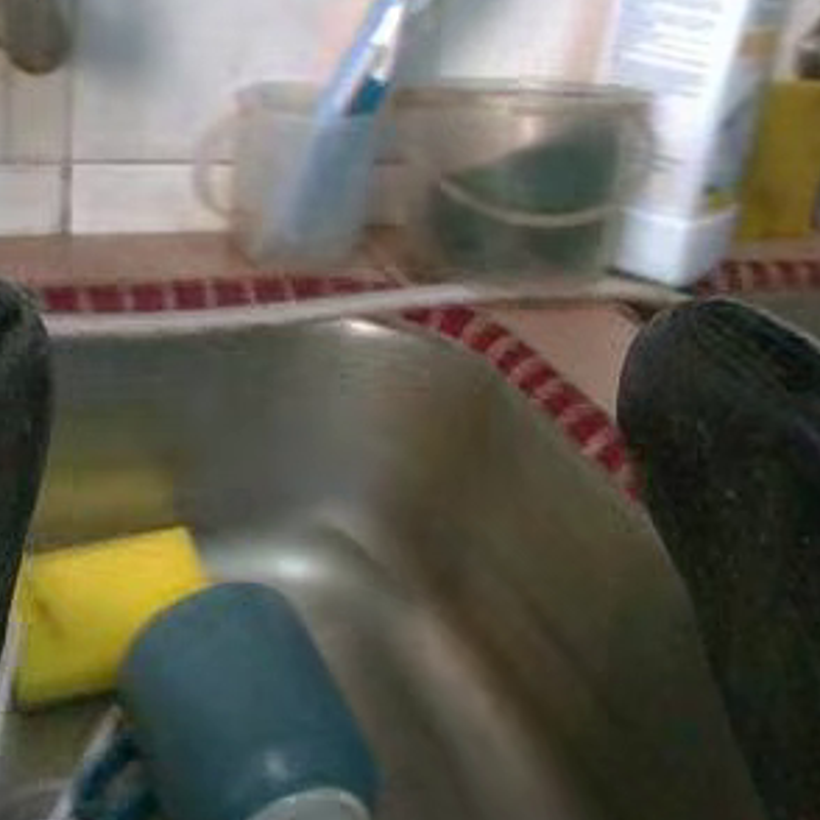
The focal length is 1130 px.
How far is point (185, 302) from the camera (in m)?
0.510
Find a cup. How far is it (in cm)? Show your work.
Location: (241, 723)
Opposite edges: (159, 797), (346, 704)
Apparent span = sqrt((346 - 159)**2 + (797 - 704)**2) = 209 px
Actual span ~ 7.5 cm
Distance from the camera = focal length * actual span / apparent span = 1130 * 7.5 / 209 = 40.6 cm
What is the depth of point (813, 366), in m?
0.085
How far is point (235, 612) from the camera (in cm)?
43.9
